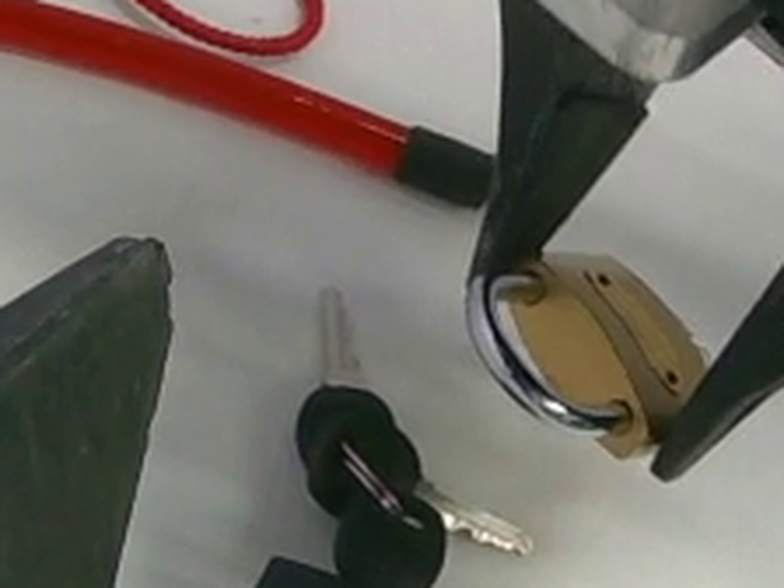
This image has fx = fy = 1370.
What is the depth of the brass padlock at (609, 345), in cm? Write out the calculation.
Real size ≈ 4.0 cm
Opposite edges: (540, 264), (670, 416)
Size in pixels = √((670 − 540)² + (416 − 264)²) = 200 px
Distance = focal length × real size ÷ size in pixels = 1370 × 4.0 ÷ 200 = 27.4 cm
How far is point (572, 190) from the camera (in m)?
0.284
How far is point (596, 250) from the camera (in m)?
0.382
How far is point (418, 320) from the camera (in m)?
0.335
